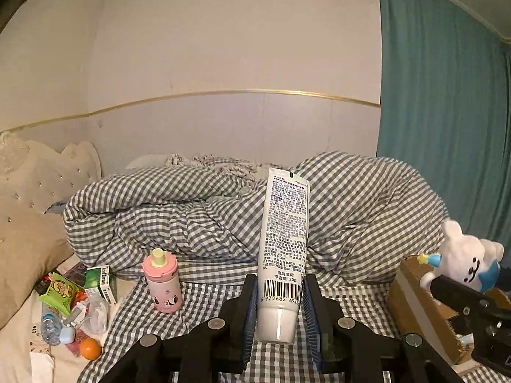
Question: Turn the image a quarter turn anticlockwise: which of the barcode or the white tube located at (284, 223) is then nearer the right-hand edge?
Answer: the barcode

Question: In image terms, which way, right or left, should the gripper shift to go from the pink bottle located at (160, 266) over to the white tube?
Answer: right

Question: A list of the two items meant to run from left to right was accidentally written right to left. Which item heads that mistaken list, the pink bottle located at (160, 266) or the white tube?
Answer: the white tube

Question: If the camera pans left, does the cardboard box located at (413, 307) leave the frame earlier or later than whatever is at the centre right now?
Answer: earlier

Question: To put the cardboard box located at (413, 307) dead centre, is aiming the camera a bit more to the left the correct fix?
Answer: no

